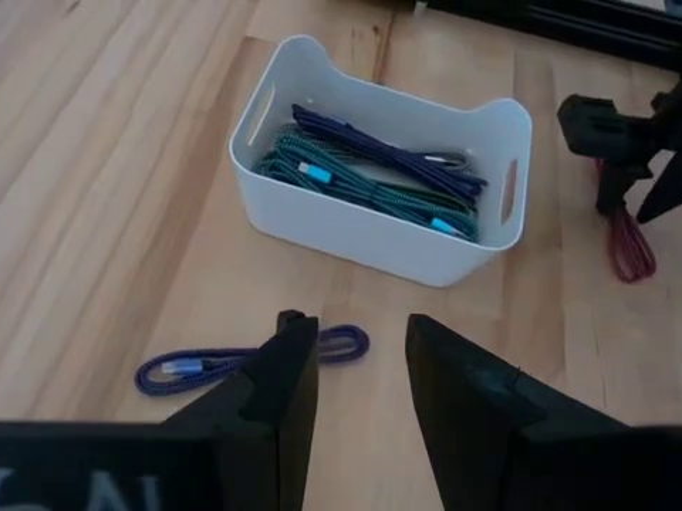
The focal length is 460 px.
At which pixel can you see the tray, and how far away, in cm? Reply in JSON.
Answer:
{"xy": [299, 213], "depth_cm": 30.5}

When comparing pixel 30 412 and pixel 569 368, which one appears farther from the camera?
pixel 569 368

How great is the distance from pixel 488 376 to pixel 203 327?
0.258 m

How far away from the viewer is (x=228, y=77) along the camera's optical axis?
416 mm

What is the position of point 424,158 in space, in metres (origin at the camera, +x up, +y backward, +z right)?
(0.080, -0.380, 0.068)

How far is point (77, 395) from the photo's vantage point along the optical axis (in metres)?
0.271

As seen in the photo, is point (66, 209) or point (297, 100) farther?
point (297, 100)

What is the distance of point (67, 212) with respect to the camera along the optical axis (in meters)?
0.325

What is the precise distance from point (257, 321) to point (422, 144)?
209 millimetres

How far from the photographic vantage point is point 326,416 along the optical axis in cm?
29.2

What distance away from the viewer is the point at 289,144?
1.145 feet

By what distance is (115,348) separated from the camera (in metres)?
0.287

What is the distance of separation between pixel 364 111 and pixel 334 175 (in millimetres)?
77

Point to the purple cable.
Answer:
[243, 364]

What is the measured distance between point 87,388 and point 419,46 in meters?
0.430

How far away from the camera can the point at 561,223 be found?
1.305ft

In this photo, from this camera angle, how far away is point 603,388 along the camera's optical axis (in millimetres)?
334

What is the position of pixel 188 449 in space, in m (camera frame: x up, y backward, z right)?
(-0.014, -0.034, -0.011)

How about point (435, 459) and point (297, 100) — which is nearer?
point (435, 459)
